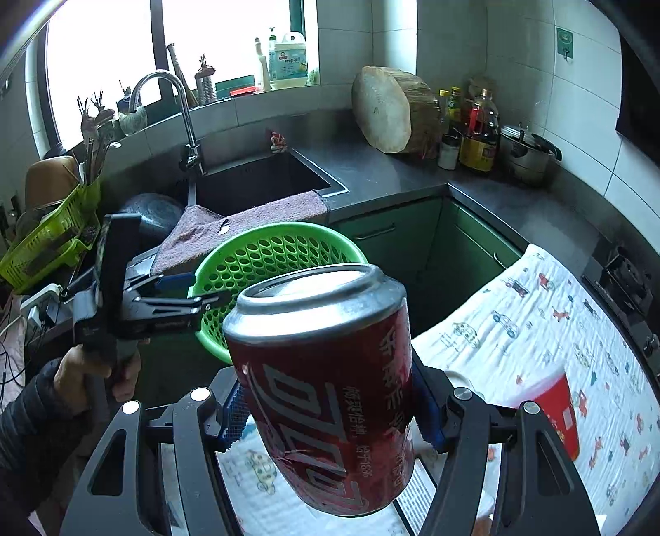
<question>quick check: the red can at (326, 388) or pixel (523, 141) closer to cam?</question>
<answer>red can at (326, 388)</answer>
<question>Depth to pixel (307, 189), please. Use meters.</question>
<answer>0.734</answer>
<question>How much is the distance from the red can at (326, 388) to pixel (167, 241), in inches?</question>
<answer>21.3</answer>
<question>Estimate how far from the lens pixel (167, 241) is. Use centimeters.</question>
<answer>46.5</answer>
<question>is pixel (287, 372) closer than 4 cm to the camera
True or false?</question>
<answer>false</answer>
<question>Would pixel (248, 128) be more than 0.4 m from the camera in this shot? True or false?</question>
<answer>true</answer>
